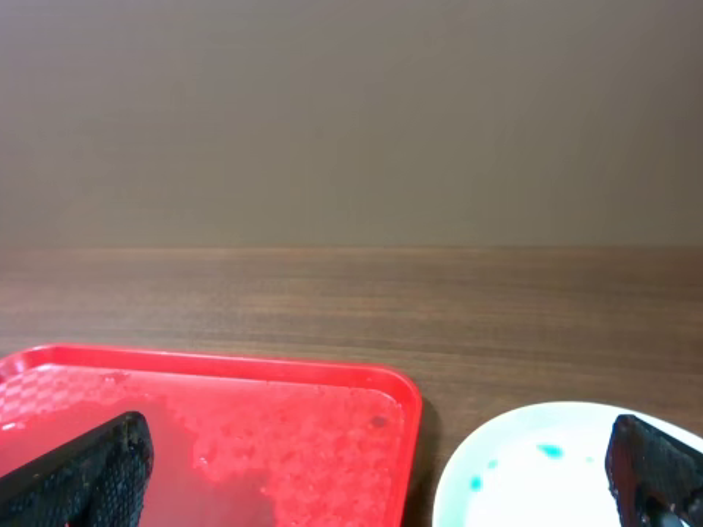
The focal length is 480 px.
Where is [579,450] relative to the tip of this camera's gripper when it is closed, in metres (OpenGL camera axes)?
(0.138, -0.083, -0.194)

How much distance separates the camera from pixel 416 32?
0.519 m

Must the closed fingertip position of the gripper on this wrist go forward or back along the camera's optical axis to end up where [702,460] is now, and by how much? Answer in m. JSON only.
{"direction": "back", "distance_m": 0.026}

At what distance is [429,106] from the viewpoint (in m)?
0.551

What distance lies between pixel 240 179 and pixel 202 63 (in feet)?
0.486

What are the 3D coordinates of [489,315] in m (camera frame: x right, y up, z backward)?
(0.138, -0.051, -0.463)

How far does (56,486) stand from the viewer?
0.070 meters

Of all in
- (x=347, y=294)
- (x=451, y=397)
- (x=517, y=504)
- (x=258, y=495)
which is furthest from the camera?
(x=347, y=294)

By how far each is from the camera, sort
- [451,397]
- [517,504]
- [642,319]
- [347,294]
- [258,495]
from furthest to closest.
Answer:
1. [347,294]
2. [642,319]
3. [451,397]
4. [258,495]
5. [517,504]

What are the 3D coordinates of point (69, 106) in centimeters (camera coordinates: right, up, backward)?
(-37.8, 21.2, -65.8)

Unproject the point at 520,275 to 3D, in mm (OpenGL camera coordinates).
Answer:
(192, -14, -527)

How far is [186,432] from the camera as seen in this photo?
0.364 meters

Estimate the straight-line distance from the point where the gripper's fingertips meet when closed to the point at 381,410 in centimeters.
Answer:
27.8

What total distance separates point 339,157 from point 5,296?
0.461 m

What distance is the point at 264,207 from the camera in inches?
25.99

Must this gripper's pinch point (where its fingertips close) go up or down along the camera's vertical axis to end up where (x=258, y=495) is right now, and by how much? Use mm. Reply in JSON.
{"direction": "down", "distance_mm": 114}

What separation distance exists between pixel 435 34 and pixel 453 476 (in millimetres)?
450

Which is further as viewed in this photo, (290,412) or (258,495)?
(290,412)

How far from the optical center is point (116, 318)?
54.2cm

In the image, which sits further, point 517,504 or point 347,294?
point 347,294

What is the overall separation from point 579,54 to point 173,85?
1.585 ft

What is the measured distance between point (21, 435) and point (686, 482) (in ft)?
1.482

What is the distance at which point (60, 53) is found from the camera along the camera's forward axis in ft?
2.056

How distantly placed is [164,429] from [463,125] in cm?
43.8

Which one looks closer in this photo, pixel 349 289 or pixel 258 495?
pixel 258 495

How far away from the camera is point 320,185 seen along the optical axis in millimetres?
628

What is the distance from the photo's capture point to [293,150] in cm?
61.4
